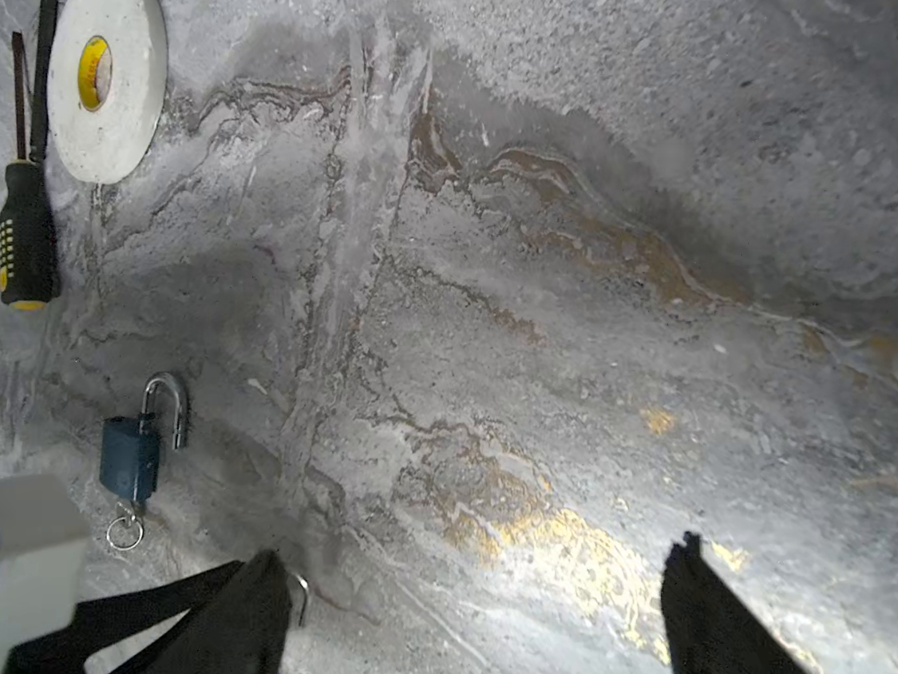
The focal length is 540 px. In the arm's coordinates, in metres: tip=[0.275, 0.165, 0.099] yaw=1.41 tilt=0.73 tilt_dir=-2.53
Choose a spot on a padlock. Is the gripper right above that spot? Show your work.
Padlock: pixel (131, 440)
Spot straight below the gripper: (617, 452)
Error right in the image ≈ -0.264 m
Error up in the image ≈ -0.027 m, after correcting for the viewing angle (in raw pixels, the point is above the landing spot)
Image right, in the arm's axes = (cos(yaw), sin(yaw)) = (cos(1.41), sin(1.41)) = (0.160, 0.987)
Image up, in the arm's axes = (-sin(yaw), cos(yaw)) = (-0.987, 0.160)
Move = error right * image right + error up * image up = -0.264 * (0.160, 0.987) + (-0.027) * (-0.987, 0.160) = (-0.016, -0.265) m
Target = tip + move = (0.275, 0.165) + (-0.016, -0.265) = (0.259, -0.100) m
Distance to move = sqrt((-0.016)^2 + (-0.265)^2) = 0.265 m
Lined up (within 0.02 m)? 0.265 >= 0.02, so no
